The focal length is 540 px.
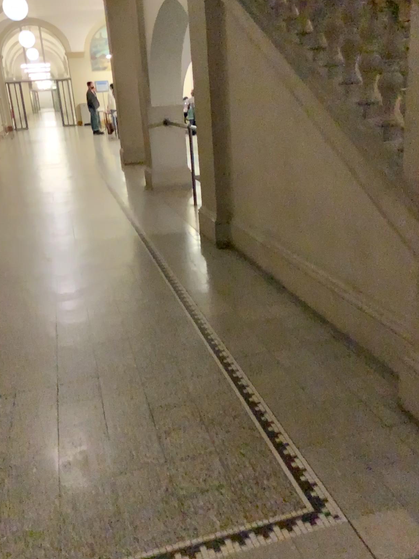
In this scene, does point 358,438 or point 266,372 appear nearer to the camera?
point 358,438

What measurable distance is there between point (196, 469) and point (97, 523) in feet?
1.36

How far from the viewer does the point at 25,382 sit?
281cm

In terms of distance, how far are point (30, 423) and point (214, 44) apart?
3.55 meters

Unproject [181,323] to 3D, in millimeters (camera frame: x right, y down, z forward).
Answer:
(-173, 275, 3387)

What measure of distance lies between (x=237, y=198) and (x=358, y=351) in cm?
213

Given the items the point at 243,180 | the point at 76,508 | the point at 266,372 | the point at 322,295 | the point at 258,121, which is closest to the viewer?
the point at 76,508

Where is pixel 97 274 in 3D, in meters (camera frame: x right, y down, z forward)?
(-0.92, -0.04, 4.44)

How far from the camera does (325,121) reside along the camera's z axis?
288cm

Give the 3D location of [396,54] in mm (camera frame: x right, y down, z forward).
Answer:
(837, -1005, 2416)

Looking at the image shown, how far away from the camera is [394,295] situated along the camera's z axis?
246cm

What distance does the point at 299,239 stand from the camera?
346 centimetres

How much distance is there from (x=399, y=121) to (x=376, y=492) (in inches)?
62.5

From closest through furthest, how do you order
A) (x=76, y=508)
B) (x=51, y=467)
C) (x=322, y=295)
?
(x=76, y=508)
(x=51, y=467)
(x=322, y=295)

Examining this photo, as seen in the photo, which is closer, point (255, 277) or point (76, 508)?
point (76, 508)

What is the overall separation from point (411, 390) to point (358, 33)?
1.76m

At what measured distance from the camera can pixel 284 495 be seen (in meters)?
1.90

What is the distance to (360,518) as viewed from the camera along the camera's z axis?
1.76 metres

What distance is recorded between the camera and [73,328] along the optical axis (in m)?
3.44

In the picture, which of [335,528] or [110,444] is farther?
[110,444]

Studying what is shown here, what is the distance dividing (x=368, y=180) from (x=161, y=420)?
1.48 meters

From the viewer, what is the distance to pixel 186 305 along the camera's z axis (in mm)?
3660

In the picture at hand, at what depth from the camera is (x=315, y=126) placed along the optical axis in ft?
9.86
